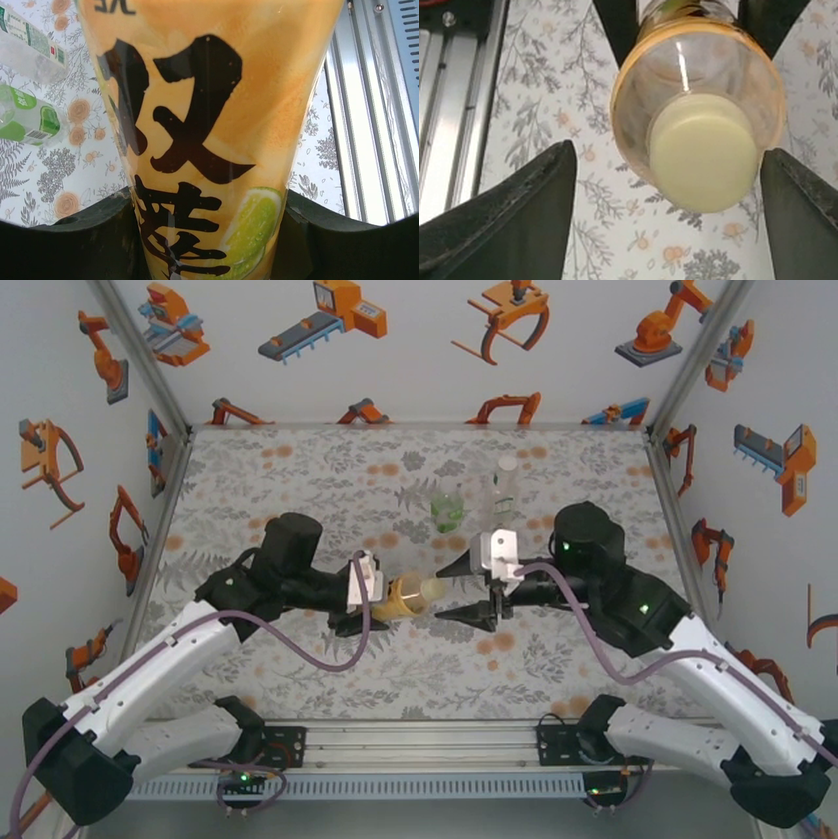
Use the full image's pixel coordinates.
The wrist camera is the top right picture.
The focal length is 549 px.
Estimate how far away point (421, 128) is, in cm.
46.2
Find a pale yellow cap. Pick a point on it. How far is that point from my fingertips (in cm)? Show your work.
Where the fingertips would meet: at (667, 159), depth ≈ 14.9 cm
Pale yellow cap: at (703, 155), depth ≈ 14.6 cm
Ahead = object depth - fingertip depth = 14.6 - 14.9 = -0.3 cm
Right of the fingertips ≈ 1.0 cm
Down from the fingertips ≈ -0.1 cm
Straight-line distance = √(ahead² + right² + down²) = √((-0.3)² + 1.0² + (-0.1)²) = 1.0 cm
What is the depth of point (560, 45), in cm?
52.8
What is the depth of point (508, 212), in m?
0.096
